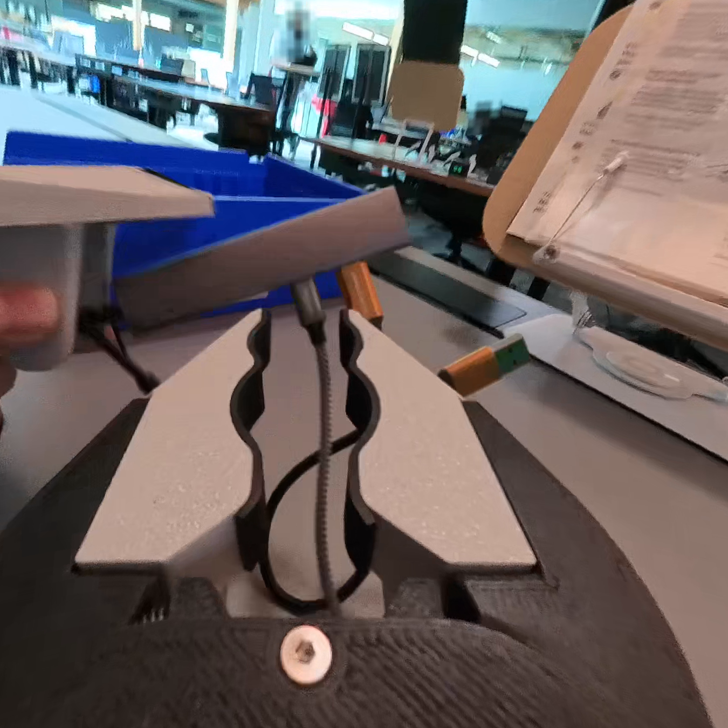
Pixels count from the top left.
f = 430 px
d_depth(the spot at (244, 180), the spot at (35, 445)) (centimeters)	31.3
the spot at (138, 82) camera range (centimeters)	295.7
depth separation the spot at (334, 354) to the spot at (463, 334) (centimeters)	10.0
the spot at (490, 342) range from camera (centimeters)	45.6
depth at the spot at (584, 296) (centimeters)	46.9
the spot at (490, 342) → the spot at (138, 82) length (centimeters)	371.3
